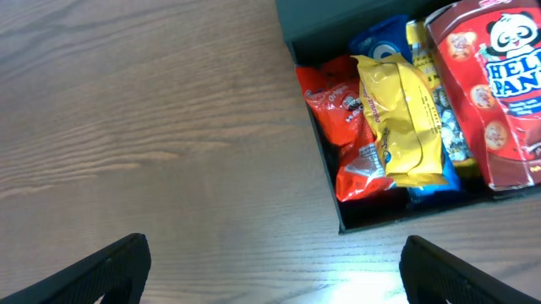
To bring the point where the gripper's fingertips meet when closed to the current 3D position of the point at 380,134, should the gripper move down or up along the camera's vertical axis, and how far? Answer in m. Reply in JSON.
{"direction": "up", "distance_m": 0.048}

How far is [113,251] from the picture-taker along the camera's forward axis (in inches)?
3.02

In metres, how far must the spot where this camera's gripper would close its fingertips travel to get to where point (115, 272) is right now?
0.047

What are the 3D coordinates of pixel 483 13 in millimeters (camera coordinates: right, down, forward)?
(154, -101, 198)

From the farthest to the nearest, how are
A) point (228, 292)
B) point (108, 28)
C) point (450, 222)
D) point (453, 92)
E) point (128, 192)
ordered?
point (108, 28)
point (128, 192)
point (228, 292)
point (450, 222)
point (453, 92)

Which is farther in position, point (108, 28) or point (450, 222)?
point (108, 28)

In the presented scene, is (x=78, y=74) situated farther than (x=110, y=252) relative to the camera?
Yes

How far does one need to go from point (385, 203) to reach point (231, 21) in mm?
288

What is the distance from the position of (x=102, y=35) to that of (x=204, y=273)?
14.70 inches

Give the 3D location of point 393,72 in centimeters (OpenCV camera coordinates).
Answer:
(9.2, -6.1, 20.8)

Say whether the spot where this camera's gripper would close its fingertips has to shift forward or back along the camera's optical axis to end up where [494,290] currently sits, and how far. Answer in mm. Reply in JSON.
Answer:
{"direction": "back", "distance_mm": 36}

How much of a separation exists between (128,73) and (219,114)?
0.157 m

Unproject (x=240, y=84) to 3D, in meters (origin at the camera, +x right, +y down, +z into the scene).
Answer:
(-0.041, -0.086, 0.347)

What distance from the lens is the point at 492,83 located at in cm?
19.7

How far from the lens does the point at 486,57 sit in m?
0.198

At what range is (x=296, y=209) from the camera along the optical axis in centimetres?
32.0

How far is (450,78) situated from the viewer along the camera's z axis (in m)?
0.222

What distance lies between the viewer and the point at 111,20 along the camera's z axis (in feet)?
1.326

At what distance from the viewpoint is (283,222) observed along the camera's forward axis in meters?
0.323

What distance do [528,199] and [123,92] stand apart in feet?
1.633

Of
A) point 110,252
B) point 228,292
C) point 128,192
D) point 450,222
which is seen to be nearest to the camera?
point 110,252

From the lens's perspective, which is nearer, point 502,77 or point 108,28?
point 502,77

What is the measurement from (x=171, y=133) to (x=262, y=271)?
0.213 metres

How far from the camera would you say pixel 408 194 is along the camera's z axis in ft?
0.818

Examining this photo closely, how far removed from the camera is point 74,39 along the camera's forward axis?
41.9cm

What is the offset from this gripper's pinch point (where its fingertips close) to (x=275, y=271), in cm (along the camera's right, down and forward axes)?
(0.3, 10.7, 22.7)

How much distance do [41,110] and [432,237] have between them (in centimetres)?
57.0
